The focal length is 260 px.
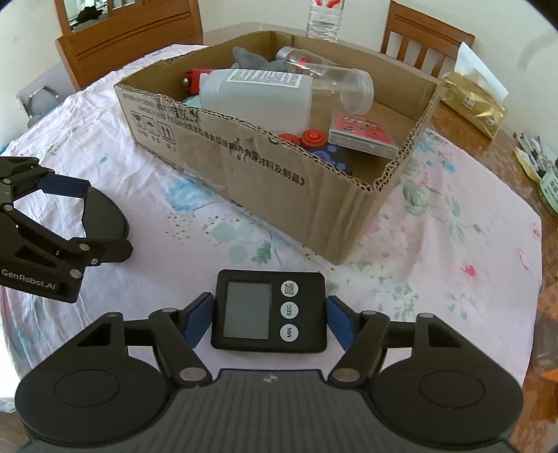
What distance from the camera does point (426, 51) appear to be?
72.4cm

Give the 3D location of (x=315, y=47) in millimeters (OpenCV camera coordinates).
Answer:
(60, -257, 273)

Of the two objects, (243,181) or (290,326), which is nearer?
(290,326)

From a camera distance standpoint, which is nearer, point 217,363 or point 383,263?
point 217,363

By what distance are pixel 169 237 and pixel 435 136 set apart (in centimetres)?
33.2

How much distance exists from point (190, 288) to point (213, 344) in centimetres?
4.7

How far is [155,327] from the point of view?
77mm

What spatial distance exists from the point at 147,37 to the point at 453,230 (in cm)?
73.7

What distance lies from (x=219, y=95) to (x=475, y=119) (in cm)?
41.4

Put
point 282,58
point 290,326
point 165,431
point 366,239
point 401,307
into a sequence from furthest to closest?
1. point 282,58
2. point 366,239
3. point 401,307
4. point 290,326
5. point 165,431

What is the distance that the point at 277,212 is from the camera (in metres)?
0.165

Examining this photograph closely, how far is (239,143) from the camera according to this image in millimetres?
139

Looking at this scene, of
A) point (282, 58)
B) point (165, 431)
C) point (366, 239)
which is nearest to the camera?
point (165, 431)

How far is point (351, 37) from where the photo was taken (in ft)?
3.006

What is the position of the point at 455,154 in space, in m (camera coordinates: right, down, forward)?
(0.234, -0.107, 0.254)

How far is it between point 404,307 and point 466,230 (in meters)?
0.113

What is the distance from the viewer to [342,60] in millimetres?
266

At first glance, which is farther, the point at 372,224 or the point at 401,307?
the point at 372,224

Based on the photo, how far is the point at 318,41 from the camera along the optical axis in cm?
26.5

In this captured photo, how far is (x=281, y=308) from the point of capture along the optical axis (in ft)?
0.447

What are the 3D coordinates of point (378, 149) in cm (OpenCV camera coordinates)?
(7.9, -6.6, 17.1)

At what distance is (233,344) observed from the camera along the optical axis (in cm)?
13.1

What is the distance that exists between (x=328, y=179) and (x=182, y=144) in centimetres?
12.2
